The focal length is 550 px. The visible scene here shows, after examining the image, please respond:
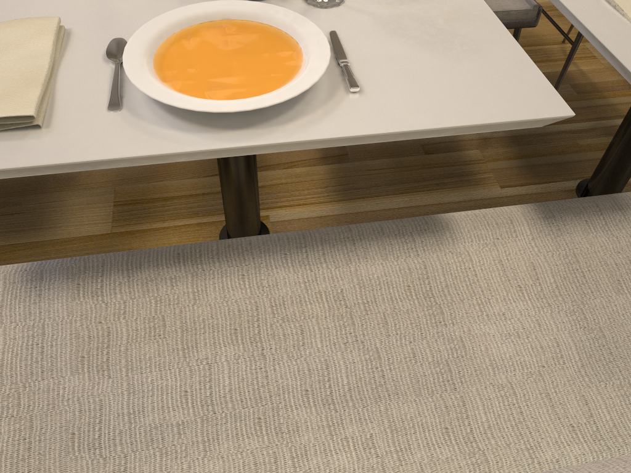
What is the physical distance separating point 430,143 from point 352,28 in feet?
3.38

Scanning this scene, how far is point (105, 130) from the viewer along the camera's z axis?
77 centimetres

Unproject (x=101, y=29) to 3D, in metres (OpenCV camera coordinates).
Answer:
(-0.37, -0.32, 0.94)

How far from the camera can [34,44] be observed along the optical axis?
0.87 metres

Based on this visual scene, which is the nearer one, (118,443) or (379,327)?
(118,443)

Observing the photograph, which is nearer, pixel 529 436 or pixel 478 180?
pixel 529 436

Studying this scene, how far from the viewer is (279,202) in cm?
173

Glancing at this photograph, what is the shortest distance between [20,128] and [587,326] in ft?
3.07

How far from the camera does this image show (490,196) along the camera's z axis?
5.82 ft

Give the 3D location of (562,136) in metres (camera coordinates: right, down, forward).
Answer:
(0.90, -0.28, 1.99)

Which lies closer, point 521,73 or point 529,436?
point 529,436

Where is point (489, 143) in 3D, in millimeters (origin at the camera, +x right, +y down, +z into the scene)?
(623, -252, 1954)

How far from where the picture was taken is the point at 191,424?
80 centimetres

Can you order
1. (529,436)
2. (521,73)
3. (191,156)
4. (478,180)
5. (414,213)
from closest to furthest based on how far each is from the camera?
(191,156), (529,436), (521,73), (414,213), (478,180)

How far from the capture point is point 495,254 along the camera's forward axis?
966 mm

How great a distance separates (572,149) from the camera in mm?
1946

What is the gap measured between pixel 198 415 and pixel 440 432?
360 mm

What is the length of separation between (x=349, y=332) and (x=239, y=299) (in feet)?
0.61

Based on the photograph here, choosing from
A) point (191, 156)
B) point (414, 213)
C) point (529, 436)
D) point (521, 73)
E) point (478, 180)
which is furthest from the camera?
point (478, 180)

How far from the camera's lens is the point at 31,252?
5.13 ft

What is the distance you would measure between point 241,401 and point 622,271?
695 mm

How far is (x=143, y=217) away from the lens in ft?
5.47

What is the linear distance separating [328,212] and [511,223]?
2.53 ft
